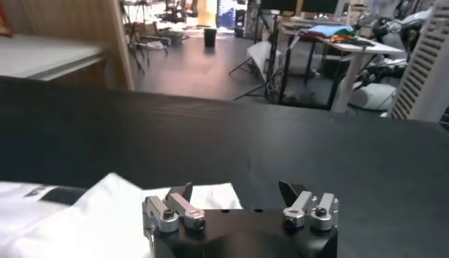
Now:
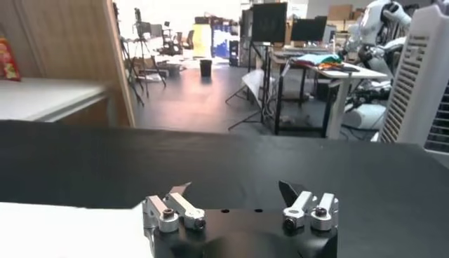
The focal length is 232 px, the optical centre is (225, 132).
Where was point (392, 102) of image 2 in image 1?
[406, 80]
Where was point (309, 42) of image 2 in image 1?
[320, 14]
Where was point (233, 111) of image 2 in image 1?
[237, 84]
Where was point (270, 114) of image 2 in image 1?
[274, 88]
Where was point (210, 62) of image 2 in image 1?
[214, 31]
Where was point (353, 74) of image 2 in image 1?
[367, 48]
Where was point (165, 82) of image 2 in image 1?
[167, 50]
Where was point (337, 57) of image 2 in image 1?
[351, 30]
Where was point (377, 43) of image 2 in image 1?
[394, 17]
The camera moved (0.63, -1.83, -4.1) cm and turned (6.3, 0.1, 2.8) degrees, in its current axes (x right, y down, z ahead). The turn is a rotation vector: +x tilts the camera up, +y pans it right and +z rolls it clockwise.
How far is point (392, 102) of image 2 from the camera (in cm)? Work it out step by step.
Same point in image 1: (406, 80)
Lens distortion: small
Corrected for the turn = (406, 80) rotated by (-6.3, -0.1, -2.8) degrees = (400, 98)
Parallax in x = 400 - 392 = 8 px, too small to triangulate
Depth ≈ 118.7 cm
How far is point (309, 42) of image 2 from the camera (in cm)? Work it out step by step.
Same point in image 1: (320, 14)
Lens distortion: small
Corrected for the turn = (320, 14) rotated by (-6.3, -0.1, -2.8) degrees = (310, 40)
Parallax in y = 40 - 42 = -2 px, too small to triangulate
Depth ≈ 369.9 cm
